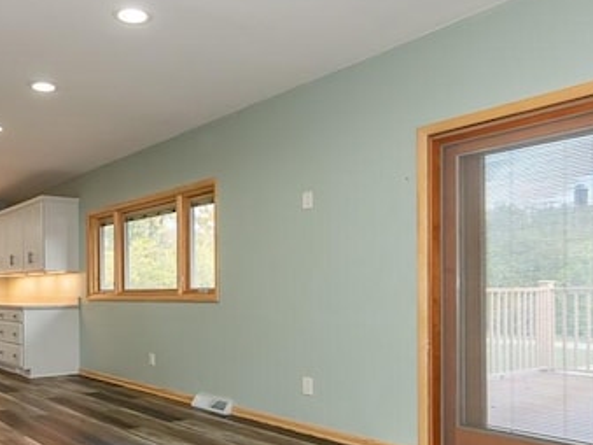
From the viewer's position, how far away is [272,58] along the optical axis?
395 cm

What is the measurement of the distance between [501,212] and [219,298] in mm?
2538

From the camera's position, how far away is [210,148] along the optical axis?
17.5 feet

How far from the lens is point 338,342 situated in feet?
13.3

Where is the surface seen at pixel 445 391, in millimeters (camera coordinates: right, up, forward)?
(835, -962, 3522)

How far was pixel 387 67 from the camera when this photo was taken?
390cm

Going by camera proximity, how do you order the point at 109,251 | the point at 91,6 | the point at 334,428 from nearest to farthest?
the point at 91,6
the point at 334,428
the point at 109,251

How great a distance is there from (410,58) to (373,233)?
3.46 ft

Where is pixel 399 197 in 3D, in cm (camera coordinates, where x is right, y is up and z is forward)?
(60, 14, 375)

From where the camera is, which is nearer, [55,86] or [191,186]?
[55,86]

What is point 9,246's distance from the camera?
802 centimetres

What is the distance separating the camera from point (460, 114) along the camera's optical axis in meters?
3.49

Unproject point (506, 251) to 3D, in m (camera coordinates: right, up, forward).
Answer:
(1.10, -0.16, 3.38)

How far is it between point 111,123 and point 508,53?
130 inches

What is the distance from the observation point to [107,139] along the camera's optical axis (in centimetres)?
580

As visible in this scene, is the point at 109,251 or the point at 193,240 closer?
the point at 193,240

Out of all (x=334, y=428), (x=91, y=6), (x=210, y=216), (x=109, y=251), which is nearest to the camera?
(x=91, y=6)

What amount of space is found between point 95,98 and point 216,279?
5.73 feet

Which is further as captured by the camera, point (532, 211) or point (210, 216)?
point (210, 216)

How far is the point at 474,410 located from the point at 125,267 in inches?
171

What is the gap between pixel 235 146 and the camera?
5.06 m

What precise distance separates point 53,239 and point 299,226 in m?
4.07

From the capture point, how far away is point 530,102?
3200 mm
